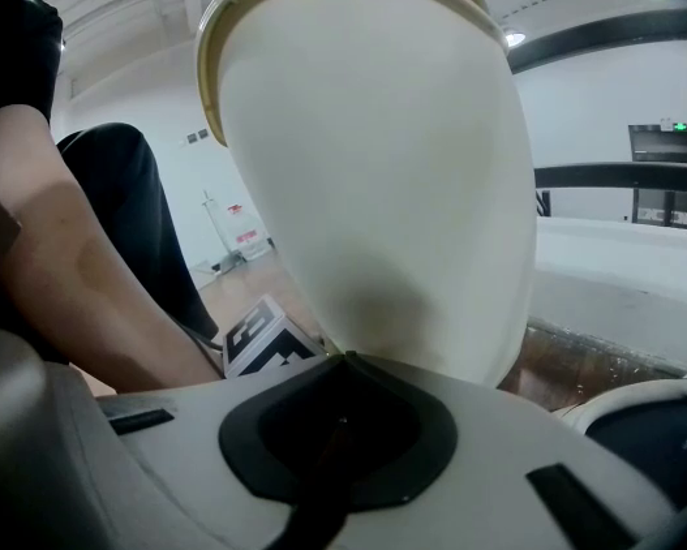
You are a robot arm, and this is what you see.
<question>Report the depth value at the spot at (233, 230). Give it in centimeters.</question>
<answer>approx. 201 cm</answer>
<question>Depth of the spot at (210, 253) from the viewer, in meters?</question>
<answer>approx. 2.03 m</answer>
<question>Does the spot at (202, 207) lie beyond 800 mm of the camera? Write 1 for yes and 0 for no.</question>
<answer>1</answer>
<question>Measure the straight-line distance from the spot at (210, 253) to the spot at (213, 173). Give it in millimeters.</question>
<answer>approx. 918 mm</answer>
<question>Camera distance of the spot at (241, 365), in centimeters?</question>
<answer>approx. 13 cm</answer>
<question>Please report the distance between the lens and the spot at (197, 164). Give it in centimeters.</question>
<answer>approx. 173 cm</answer>
